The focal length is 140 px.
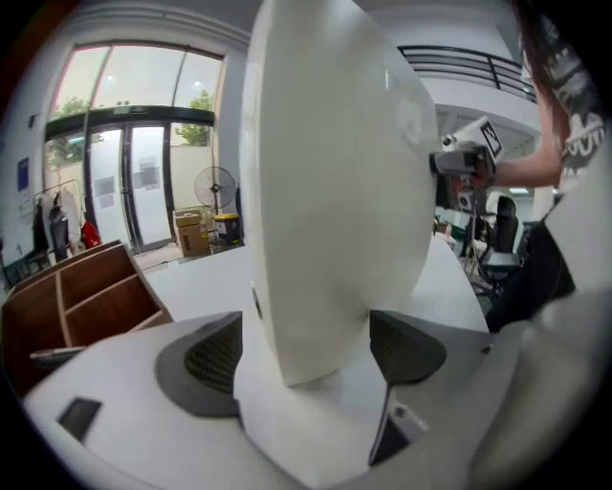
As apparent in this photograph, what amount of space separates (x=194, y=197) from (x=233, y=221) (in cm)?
112.3

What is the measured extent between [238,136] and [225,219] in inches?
75.63

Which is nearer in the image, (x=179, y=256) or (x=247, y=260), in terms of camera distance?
(x=247, y=260)

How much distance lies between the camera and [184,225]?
5.876ft

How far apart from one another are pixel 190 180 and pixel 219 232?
1.28 metres

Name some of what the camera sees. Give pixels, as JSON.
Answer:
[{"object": "slab", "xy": [335, 173]}]

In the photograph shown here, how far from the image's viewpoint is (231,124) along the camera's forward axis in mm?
2316

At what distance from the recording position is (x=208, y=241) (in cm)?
213.6

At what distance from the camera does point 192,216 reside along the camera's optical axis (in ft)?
6.17

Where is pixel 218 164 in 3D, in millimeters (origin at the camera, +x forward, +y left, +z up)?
(2397, 1738, 1556)

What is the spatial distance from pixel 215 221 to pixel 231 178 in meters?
0.92

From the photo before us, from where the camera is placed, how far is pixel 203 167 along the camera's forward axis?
2380mm

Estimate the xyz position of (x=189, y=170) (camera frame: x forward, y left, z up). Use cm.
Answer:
(219.3, 227.6, 140.2)

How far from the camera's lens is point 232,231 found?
2374 millimetres

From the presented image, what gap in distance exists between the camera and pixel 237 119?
2352mm

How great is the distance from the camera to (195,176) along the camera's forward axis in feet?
7.58
